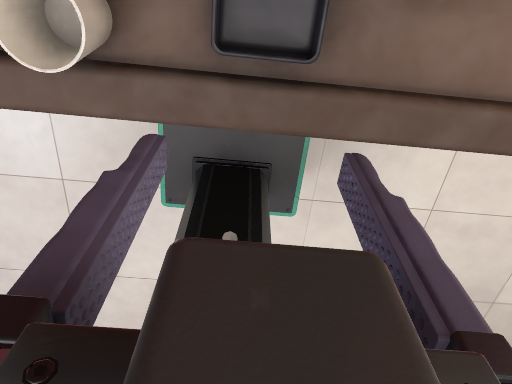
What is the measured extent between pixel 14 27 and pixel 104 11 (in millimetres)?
65

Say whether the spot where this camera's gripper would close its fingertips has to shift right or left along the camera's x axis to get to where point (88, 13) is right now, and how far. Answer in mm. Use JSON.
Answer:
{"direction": "left", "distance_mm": 117}

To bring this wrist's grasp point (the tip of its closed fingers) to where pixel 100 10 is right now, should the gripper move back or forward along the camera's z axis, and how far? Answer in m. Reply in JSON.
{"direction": "forward", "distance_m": 0.110}

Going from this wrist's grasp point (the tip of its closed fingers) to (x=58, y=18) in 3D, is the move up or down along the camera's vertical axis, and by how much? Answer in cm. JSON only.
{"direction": "up", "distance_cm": 12.9}

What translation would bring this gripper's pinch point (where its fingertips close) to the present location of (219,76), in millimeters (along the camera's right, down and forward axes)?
(-32, -88, 151)

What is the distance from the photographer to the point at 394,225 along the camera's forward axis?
0.379 feet

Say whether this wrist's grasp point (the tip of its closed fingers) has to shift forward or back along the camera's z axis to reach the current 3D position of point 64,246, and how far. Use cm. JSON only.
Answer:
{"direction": "back", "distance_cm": 7.6}

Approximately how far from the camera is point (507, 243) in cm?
142.9

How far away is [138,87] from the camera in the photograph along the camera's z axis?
316 mm

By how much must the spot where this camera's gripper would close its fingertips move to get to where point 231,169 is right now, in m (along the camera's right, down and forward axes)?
(-0.064, -0.044, 0.773)

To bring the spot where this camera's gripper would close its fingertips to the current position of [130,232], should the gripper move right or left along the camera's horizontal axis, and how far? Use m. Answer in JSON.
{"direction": "left", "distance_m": 0.040}

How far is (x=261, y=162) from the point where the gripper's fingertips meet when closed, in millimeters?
806

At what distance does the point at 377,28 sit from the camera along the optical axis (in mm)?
311

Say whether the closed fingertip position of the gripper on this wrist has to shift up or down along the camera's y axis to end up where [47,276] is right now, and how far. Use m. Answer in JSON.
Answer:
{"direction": "down", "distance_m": 0.034}

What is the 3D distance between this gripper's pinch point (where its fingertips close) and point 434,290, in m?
0.10

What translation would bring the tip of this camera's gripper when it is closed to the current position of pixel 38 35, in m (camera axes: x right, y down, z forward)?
(-0.171, -0.109, 0.116)

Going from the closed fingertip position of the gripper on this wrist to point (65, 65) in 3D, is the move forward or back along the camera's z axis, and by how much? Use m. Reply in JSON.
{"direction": "forward", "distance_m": 0.091}

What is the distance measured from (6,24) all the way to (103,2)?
0.237ft

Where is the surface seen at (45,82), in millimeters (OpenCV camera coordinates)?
(-184, -96, 314)

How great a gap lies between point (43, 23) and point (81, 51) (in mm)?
77
